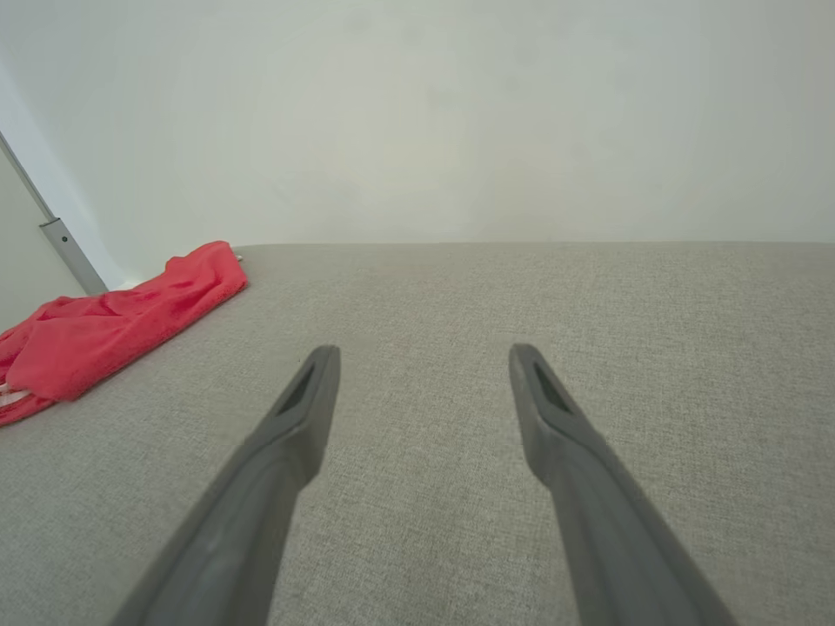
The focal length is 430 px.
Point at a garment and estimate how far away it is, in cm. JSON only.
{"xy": [100, 335], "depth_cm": 32.6}
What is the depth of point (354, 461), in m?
0.206
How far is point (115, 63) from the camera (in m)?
0.677
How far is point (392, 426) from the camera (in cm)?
21.8
